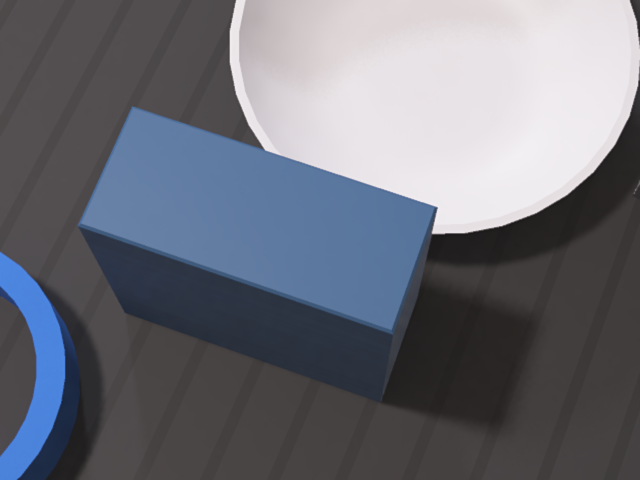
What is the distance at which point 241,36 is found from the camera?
16.37 inches

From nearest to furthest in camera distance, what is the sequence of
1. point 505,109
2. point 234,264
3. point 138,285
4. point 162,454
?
point 234,264 < point 138,285 < point 162,454 < point 505,109

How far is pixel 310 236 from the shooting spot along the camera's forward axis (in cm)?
33.1

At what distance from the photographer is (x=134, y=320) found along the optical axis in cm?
41.0

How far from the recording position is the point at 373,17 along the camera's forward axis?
44.4 cm

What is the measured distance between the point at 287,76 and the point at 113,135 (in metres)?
0.064

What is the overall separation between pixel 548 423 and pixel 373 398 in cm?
5.7

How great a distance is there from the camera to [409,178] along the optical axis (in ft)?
1.379

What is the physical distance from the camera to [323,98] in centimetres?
43.2

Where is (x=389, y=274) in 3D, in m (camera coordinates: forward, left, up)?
(0.327, -0.018, -0.009)

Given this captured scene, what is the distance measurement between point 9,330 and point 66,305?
0.066ft

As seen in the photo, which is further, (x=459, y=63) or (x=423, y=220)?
(x=459, y=63)

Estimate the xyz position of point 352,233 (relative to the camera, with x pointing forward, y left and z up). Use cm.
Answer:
(33.1, -0.9, 0.2)

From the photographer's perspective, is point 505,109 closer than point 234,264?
No

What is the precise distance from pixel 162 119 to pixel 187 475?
119mm

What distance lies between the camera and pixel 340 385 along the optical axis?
396mm

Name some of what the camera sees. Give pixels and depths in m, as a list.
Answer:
- bowl (441,95): 0.433 m

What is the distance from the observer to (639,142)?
43.1 cm
